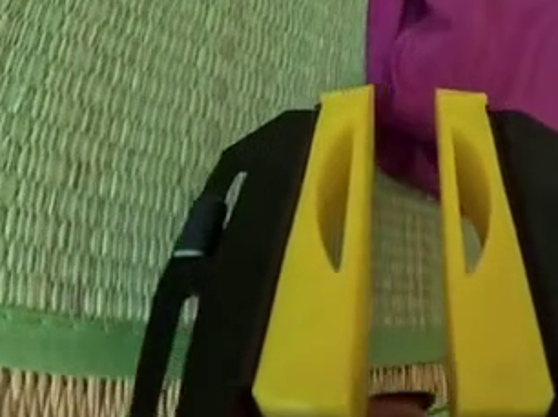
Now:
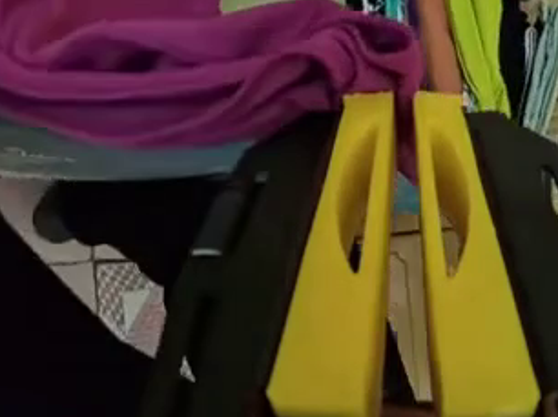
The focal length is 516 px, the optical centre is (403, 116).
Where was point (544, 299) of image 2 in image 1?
on the gripper
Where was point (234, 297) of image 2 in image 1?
on the gripper
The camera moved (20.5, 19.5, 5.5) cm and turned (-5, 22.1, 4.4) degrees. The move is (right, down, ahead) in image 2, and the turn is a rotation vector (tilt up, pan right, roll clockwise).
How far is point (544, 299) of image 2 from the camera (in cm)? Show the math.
In image 1: it moves with the camera, so can't triangulate
Estimated depth: about 7.5 cm
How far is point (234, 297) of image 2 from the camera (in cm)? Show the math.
In image 1: it moves with the camera, so can't triangulate
Estimated depth: about 7.5 cm
